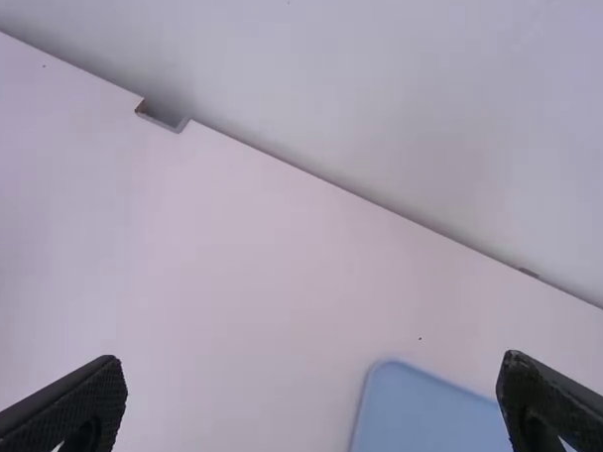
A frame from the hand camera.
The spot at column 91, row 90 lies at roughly 0.50 metres from the camera.
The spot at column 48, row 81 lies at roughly 0.49 metres from the camera.
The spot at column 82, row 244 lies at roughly 0.41 metres from the camera.
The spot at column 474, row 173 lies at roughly 0.47 metres from the camera.
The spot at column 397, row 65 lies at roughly 0.39 metres from the camera.
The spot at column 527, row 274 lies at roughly 0.58 metres from the camera.
